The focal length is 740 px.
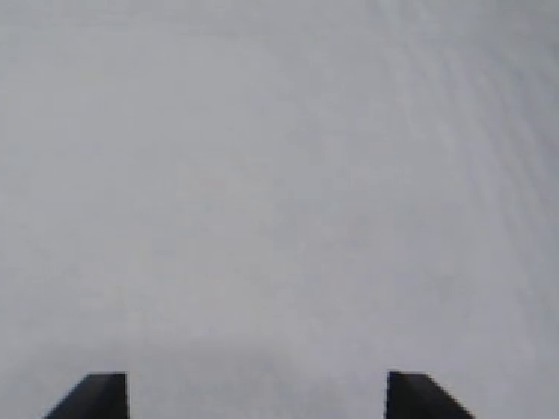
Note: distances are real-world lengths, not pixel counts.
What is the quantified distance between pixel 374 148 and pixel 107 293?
10.7 cm

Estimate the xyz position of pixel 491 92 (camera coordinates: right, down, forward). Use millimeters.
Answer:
(81, -45, 291)

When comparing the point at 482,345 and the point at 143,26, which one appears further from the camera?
the point at 143,26

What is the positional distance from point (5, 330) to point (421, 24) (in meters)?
0.203

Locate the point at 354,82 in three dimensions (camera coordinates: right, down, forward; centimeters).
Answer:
(2.8, -4.8, 28.1)

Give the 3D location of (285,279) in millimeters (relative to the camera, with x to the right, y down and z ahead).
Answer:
(2, 21, 222)

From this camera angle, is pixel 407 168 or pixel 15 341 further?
pixel 407 168

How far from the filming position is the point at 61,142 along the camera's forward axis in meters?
0.240

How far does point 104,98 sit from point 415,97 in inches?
4.48

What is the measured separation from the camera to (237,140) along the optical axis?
253 mm

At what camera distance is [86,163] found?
23.6cm

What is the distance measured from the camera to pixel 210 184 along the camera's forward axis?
0.239 meters

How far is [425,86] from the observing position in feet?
0.938

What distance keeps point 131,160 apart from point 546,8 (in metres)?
0.198

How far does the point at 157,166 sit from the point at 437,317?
3.93 inches

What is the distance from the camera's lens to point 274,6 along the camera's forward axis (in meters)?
0.300

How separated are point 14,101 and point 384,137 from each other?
0.419 feet

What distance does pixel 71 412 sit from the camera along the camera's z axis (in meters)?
0.098

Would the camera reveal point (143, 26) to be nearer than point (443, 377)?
No

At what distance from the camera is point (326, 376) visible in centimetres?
20.5

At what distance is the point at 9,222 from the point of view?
0.218 metres
